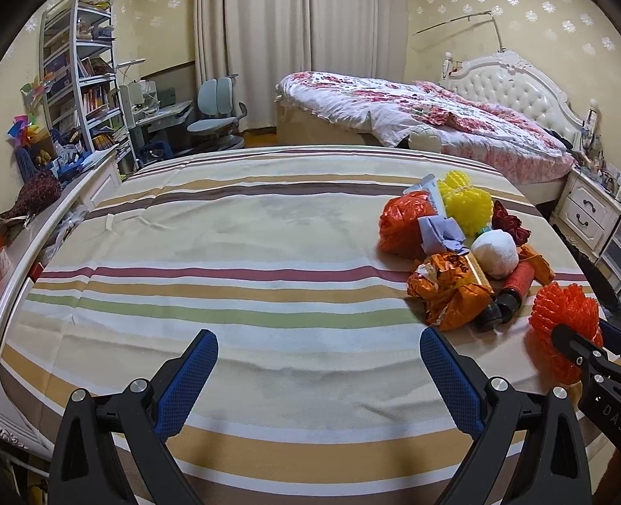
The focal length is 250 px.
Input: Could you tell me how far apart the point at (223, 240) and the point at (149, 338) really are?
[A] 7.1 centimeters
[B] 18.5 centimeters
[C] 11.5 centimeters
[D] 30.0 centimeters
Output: C
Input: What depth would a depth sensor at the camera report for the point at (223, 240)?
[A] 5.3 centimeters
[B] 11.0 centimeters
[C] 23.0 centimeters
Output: C
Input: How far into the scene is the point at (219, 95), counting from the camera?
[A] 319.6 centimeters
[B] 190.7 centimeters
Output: B
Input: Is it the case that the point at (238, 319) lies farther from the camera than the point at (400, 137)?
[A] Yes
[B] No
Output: B
